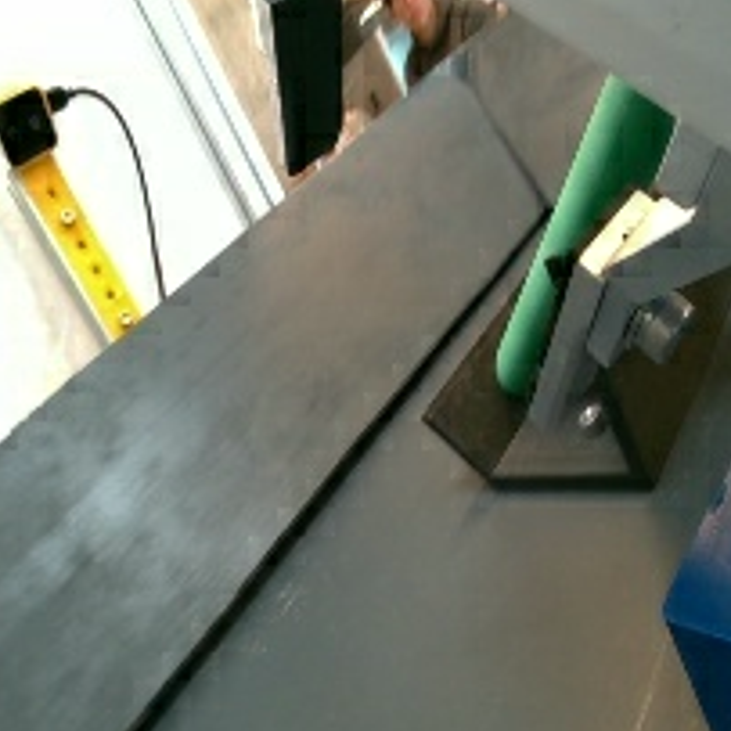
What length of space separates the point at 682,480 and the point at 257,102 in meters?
3.14

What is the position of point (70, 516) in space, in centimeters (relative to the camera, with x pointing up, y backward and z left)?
(-7.4, -36.9, 19.2)

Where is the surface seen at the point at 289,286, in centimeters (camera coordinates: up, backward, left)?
(5.0, -48.2, 6.4)

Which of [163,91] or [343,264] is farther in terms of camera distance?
[163,91]

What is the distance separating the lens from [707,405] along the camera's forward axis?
0.700ft

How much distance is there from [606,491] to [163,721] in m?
0.25

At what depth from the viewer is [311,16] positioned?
0.15m

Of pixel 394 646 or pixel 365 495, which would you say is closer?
pixel 394 646

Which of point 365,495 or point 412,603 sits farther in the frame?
point 365,495

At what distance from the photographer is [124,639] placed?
0.33 metres

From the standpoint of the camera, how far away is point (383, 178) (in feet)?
1.84

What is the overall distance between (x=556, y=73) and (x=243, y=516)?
1.410 feet

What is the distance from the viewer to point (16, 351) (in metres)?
0.49

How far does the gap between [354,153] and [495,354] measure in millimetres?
343

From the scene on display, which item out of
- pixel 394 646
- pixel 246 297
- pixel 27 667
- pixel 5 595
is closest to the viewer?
pixel 394 646

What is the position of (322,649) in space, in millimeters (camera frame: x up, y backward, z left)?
(-99, -262, 20)

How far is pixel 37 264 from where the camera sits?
51.9cm

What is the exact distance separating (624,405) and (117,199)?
19.99 inches

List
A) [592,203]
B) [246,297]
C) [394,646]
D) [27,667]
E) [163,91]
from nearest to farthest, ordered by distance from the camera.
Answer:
1. [592,203]
2. [394,646]
3. [27,667]
4. [246,297]
5. [163,91]

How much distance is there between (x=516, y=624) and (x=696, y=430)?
0.09m

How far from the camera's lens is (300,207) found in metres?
0.54

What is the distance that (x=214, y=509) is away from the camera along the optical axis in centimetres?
37.0

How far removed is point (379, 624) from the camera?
24.9 cm
